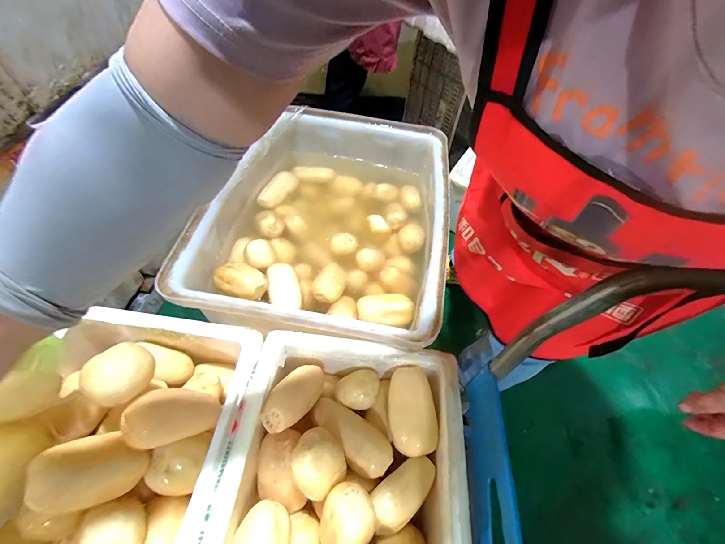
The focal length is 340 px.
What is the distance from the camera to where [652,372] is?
49.02 inches

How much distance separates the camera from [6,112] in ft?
1.825

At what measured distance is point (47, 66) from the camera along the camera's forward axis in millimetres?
676

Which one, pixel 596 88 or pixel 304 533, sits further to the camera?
pixel 304 533

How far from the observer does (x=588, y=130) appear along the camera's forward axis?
0.194 metres

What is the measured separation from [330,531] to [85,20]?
104.2 centimetres

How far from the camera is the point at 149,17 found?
0.184 meters

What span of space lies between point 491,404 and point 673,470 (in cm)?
93.8

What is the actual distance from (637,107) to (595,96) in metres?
0.020

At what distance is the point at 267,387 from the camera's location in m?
0.582

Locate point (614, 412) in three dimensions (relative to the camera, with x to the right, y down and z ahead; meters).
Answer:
(0.902, 0.504, 1.207)

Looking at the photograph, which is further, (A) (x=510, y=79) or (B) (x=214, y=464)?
(B) (x=214, y=464)

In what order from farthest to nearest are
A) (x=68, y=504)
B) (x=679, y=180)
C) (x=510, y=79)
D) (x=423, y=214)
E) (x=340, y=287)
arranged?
(x=423, y=214), (x=340, y=287), (x=68, y=504), (x=510, y=79), (x=679, y=180)

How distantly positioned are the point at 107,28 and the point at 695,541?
6.195ft

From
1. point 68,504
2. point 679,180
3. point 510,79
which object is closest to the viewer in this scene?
point 679,180

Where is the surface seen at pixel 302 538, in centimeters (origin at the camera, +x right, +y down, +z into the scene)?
(-9.5, 42.1, 53.2)

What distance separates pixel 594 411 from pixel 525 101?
1.408 metres

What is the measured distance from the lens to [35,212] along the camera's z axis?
219 mm

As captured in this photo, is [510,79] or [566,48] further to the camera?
[510,79]

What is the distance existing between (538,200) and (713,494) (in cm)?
124.3

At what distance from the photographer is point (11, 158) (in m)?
0.581

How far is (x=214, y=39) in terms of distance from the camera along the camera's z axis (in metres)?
0.173

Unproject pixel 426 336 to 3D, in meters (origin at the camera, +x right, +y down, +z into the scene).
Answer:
(0.121, 0.121, 0.635)
